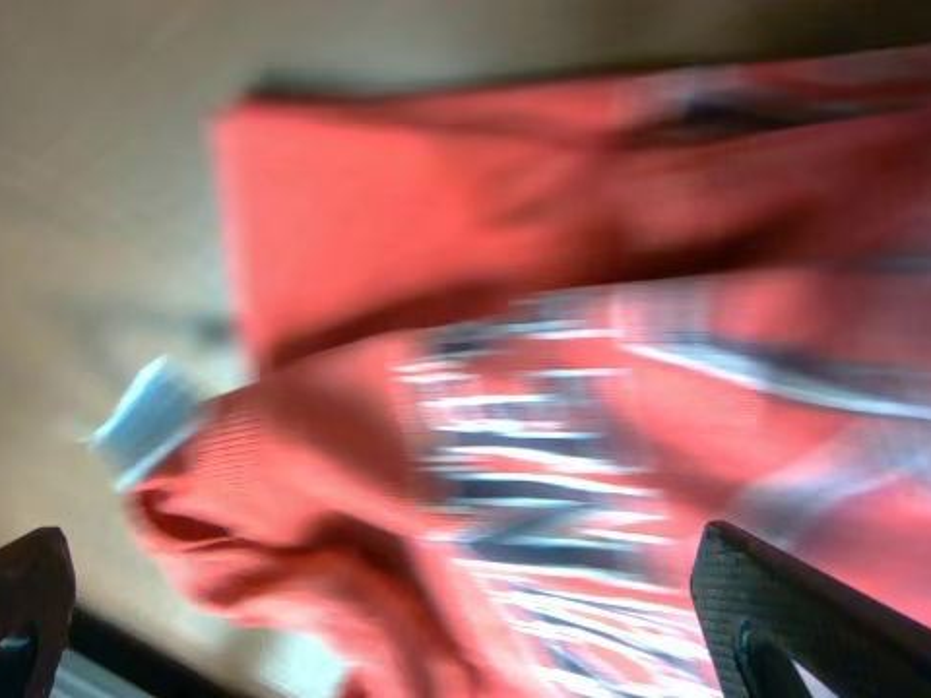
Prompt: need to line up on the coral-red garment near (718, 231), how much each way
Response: right: 0.074 m, up: 0.037 m

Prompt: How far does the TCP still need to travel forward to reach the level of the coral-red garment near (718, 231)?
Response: approximately 0.064 m

